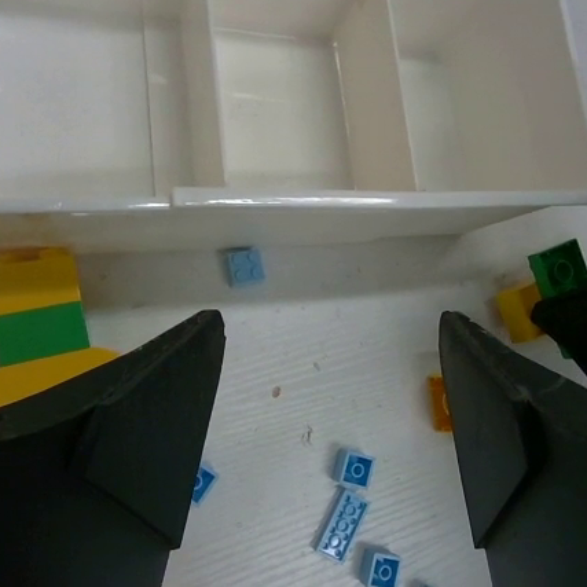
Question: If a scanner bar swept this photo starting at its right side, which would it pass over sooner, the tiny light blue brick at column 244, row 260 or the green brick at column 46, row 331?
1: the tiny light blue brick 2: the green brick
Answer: 1

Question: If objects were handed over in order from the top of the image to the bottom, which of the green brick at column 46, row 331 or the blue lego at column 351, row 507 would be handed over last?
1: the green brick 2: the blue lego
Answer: 2

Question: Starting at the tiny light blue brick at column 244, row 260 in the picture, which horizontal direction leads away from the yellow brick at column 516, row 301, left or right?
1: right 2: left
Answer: 2

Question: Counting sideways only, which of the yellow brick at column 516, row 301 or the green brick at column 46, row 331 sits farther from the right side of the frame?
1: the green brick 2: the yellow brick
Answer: 1

